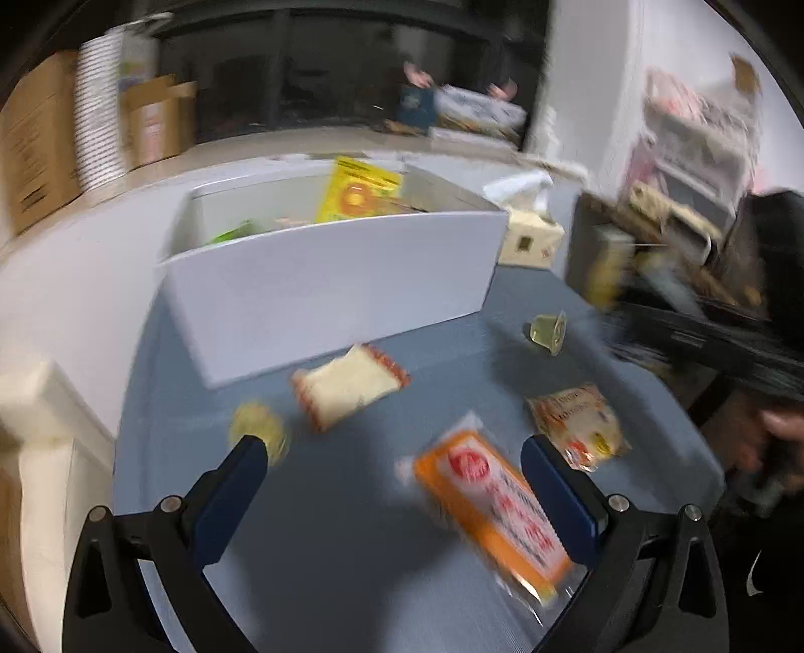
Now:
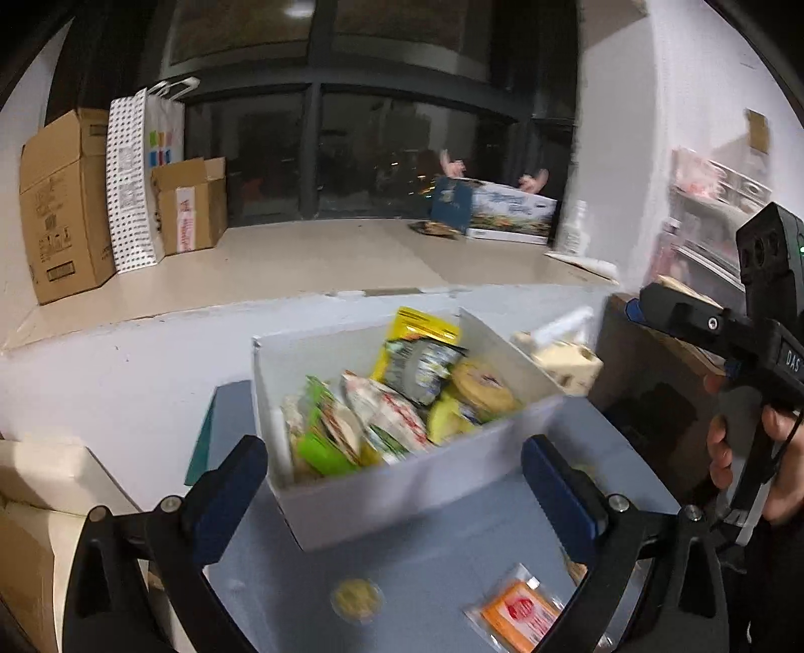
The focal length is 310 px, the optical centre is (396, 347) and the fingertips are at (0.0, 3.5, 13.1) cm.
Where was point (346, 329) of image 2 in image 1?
[284, 177]
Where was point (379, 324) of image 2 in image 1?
[317, 174]
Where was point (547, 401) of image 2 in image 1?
[483, 211]
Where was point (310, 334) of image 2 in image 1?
[247, 179]
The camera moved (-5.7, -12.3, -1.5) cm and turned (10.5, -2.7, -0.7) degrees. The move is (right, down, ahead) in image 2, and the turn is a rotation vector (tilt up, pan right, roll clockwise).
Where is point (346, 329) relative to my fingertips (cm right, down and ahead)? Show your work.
Match in image 1: (284, 177)
Lens distortion: too large to triangulate
Depth: about 36.7 cm
Right of the camera = (x - centre x) * depth / focal length = (346 - 396) * 36.7 / 310 = -5.9 cm
Down from the camera = (y - centre y) * depth / focal length = (329 - 347) * 36.7 / 310 = -2.1 cm
Offset = (right, down, depth) - fingertips = (-5.9, -2.1, 36.7) - (0.0, 3.5, 13.1) = (-5.9, -5.6, 23.6) cm
Between the fingers? no
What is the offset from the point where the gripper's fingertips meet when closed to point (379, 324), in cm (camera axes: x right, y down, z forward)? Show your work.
Match in image 1: (317, 174)
Lens distortion: too large to triangulate
Depth: about 38.6 cm
Right of the camera = (x - centre x) * depth / focal length = (379 - 396) * 38.6 / 310 = -2.1 cm
Down from the camera = (y - centre y) * depth / focal length = (324 - 347) * 38.6 / 310 = -2.9 cm
Offset = (right, down, depth) - fingertips = (-2.1, -2.9, 38.6) - (0.0, 3.5, 13.1) = (-2.1, -6.4, 25.5) cm
Between the fingers? no
